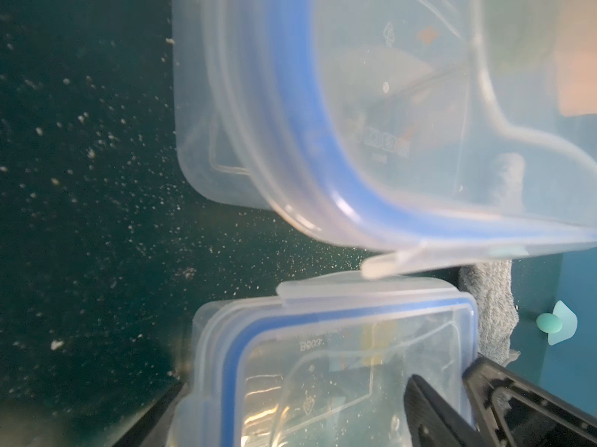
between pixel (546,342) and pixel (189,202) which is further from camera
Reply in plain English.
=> The more distant is pixel (546,342).
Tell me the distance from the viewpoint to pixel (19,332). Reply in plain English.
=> Somewhere near 0.072 m.
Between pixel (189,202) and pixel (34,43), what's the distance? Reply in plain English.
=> Around 0.056 m, point to point.
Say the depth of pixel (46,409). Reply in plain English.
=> Estimated at 0.076 m.
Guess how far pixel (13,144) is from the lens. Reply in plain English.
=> Close to 0.070 m.
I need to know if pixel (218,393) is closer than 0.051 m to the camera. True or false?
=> False
